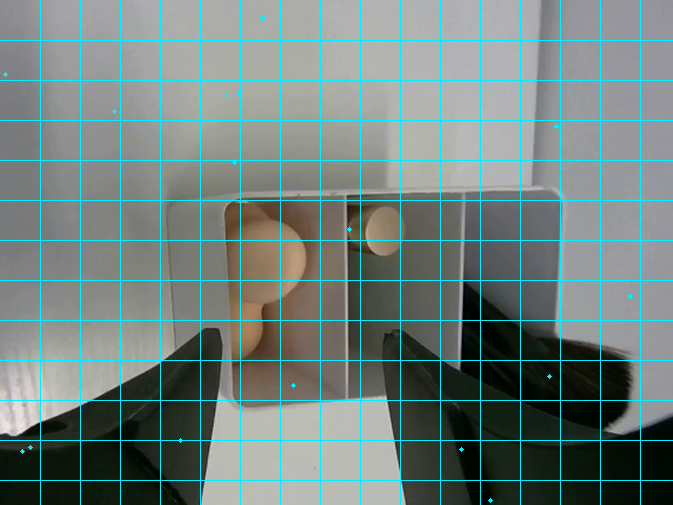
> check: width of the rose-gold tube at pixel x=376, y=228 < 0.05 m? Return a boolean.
True
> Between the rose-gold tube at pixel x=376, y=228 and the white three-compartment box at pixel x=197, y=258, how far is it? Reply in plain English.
I get 0.083 m.
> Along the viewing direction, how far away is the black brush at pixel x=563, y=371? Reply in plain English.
Roughly 0.204 m.
